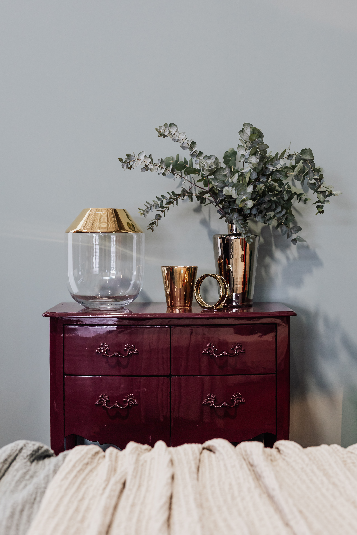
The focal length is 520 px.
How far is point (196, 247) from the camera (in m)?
1.818
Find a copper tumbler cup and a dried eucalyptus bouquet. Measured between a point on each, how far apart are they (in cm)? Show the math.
Copper tumbler cup: at (179, 285), depth: about 163.2 cm
Dried eucalyptus bouquet: at (237, 180), depth: about 162.8 cm
Difference across the image: about 37.6 cm
Depth difference = 163.2 - 162.8 = 0.4 cm
Total distance = sqrt(difference across the image^2 + depth difference^2) = sqrt(37.6^2 + 0.4^2) = 37.6 cm
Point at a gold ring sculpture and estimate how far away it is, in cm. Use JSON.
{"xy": [221, 289], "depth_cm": 162.6}
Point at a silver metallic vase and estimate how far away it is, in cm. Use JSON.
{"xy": [236, 265], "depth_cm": 165.3}
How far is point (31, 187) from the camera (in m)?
1.812
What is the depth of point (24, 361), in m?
1.821
